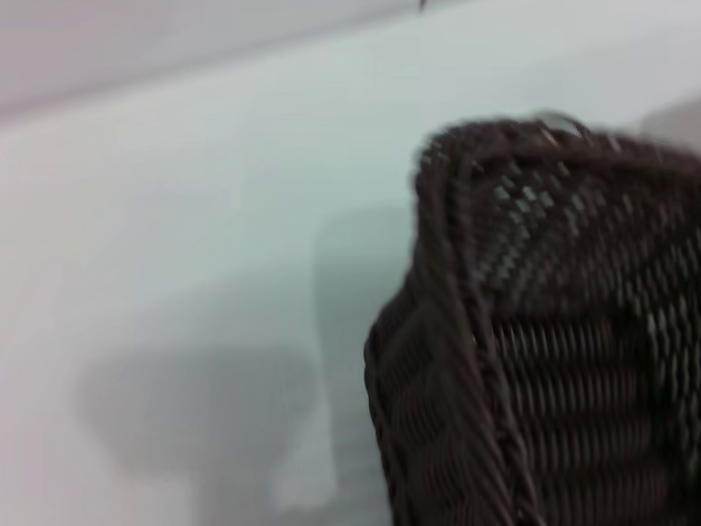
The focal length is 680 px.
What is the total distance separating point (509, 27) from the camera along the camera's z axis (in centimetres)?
51.1

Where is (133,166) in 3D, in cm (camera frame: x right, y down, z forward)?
(-13.3, -5.9, 41.7)

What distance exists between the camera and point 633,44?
20.65 inches

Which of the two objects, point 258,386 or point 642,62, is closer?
point 258,386

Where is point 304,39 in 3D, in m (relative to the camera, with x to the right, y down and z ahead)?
(-0.032, -0.155, 0.476)

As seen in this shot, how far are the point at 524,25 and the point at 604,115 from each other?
9.2cm

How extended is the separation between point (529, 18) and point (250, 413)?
35.8 cm

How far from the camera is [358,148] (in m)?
0.45

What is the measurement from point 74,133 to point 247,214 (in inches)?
4.68

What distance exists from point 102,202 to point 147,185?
28 millimetres

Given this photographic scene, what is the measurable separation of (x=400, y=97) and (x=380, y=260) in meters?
0.12

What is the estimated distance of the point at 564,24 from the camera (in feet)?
1.71

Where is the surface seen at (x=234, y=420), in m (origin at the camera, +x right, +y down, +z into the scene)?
(-0.062, 0.084, 0.366)

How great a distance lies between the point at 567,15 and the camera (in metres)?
0.53

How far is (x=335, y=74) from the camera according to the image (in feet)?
1.54

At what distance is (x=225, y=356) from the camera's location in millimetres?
379

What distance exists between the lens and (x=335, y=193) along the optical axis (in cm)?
43.0

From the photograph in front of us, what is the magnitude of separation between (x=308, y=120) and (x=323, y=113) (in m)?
0.01

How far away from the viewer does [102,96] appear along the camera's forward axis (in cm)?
43.3
